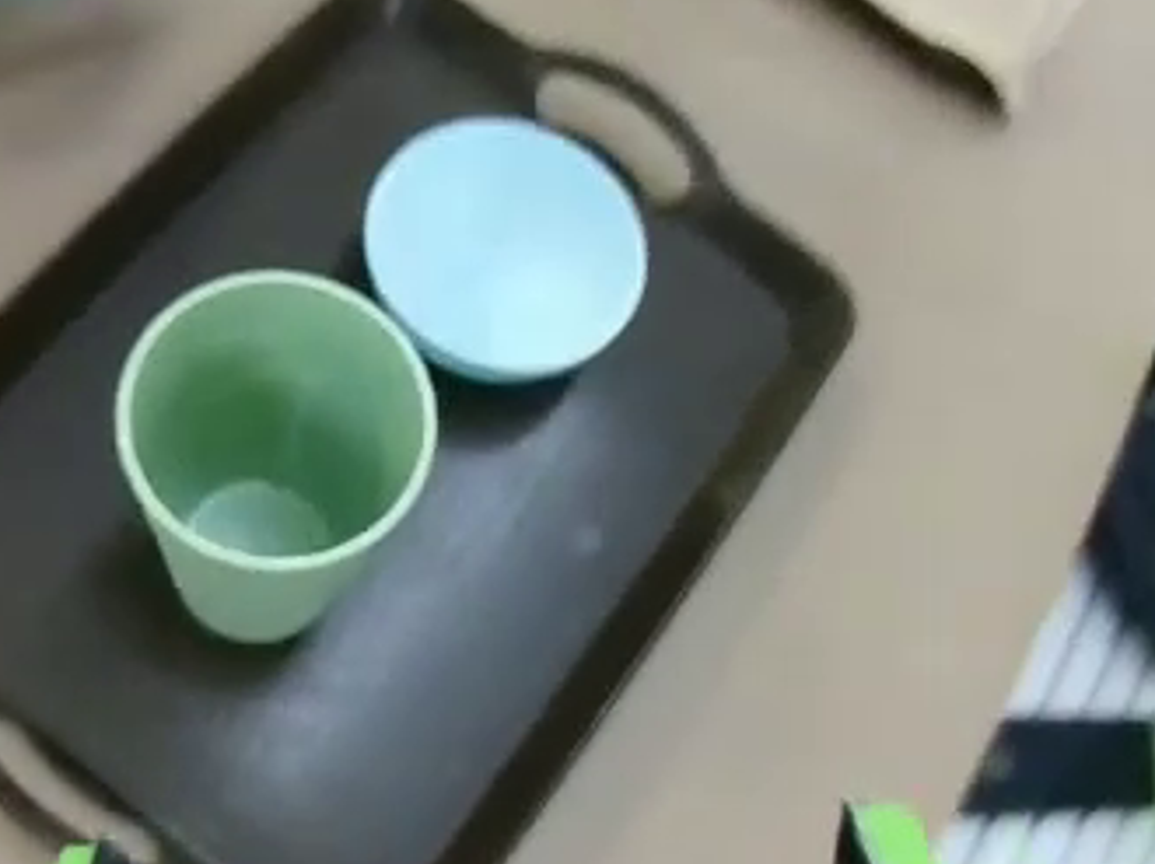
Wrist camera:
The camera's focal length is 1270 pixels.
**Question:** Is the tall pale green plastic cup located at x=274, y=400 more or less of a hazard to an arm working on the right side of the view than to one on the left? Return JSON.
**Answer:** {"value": "less"}

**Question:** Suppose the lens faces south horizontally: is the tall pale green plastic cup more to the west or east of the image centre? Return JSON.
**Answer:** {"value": "east"}

